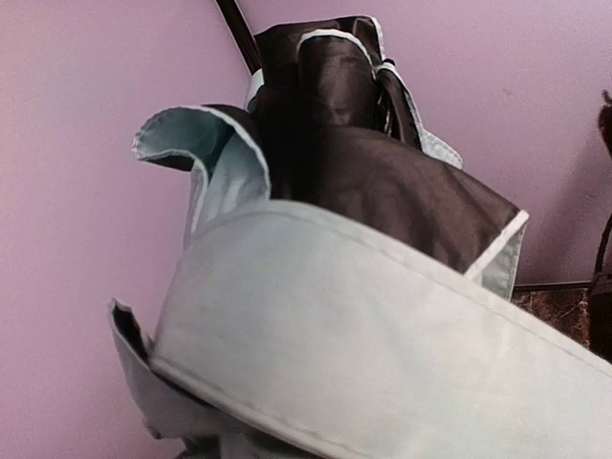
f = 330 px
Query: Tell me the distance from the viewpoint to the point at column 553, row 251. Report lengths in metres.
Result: 0.551
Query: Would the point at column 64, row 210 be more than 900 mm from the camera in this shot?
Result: no
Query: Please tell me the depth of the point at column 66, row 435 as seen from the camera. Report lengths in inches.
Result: 14.0
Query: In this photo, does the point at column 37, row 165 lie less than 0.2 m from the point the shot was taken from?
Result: no
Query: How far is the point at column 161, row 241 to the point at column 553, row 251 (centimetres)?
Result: 78.1
